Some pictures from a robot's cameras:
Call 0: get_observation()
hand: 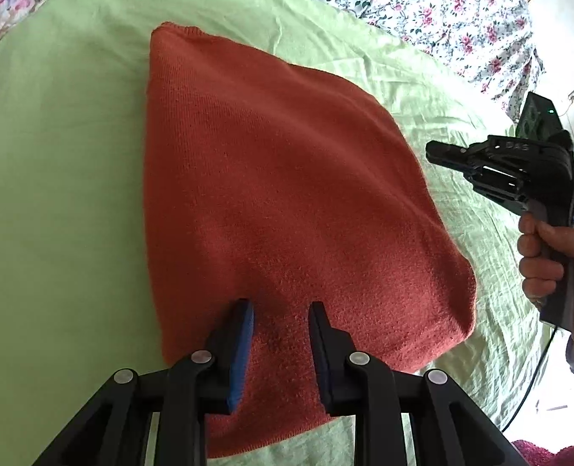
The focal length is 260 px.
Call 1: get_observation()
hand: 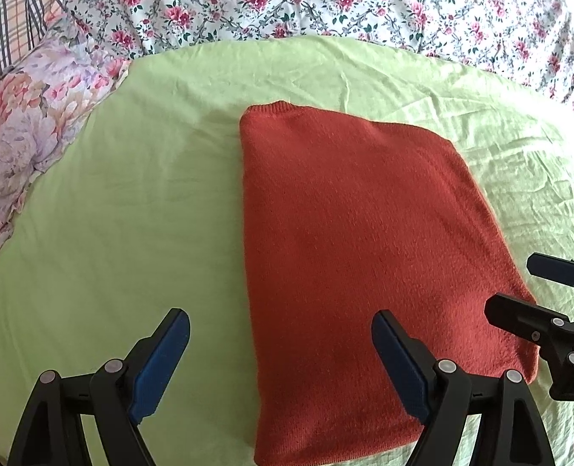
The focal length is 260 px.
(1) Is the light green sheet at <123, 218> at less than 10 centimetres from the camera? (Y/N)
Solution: N
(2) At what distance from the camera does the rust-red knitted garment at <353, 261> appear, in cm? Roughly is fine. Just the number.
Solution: 17
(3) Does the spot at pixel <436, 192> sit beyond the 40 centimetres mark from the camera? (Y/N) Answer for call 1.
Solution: N
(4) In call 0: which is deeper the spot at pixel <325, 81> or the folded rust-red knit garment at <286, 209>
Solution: spot at pixel <325, 81>
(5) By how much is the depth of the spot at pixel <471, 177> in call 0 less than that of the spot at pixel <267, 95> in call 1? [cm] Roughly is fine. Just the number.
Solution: 11
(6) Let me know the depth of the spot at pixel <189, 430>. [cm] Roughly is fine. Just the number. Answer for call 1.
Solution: 15
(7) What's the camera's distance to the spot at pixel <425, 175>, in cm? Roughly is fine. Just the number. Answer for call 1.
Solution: 21
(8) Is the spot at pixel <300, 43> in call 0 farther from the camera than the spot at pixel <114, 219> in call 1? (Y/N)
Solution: Y
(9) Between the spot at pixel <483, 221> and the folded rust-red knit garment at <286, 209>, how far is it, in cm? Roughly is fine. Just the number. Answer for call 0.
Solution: 33
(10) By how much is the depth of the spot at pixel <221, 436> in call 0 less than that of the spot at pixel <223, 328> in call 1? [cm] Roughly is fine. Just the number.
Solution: 9
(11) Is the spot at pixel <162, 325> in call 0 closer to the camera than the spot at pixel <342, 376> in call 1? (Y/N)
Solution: Y
